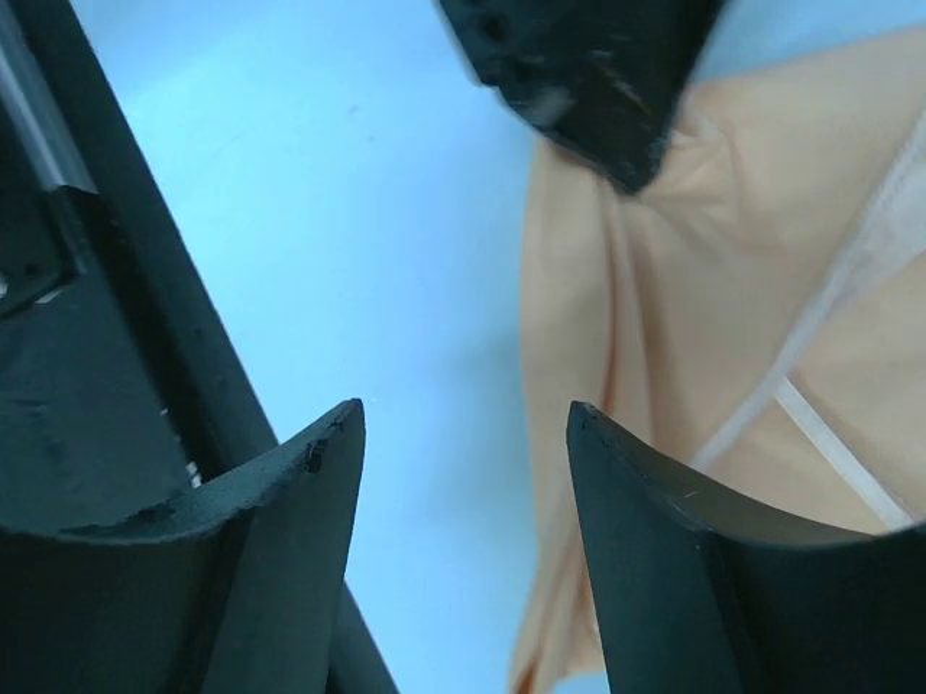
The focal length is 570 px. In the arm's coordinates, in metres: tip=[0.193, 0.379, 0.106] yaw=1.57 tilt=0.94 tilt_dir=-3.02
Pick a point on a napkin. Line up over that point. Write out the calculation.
Napkin: pixel (695, 331)
Spot straight below the gripper: (504, 399)
Gap right in the picture ≈ 0.075 m
Gap up in the picture ≈ 0.026 m
Picture right, in the arm's axes = (cos(yaw), sin(yaw)) = (cos(1.57), sin(1.57)) = (0.001, 1.000)
Picture up, in the arm's axes = (-sin(yaw), cos(yaw)) = (-1.000, 0.001)
Move = gap right · picture right + gap up · picture up = 0.075 · (0.001, 1.000) + 0.026 · (-1.000, 0.001) = (-0.026, 0.075) m
New position = tip + move = (0.193, 0.379) + (-0.026, 0.075) = (0.167, 0.454) m
Length of the move = √((-0.026)² + 0.075²) = 0.079 m
Already lined up (within 0.02 m)? 0.079 ≥ 0.02, so no
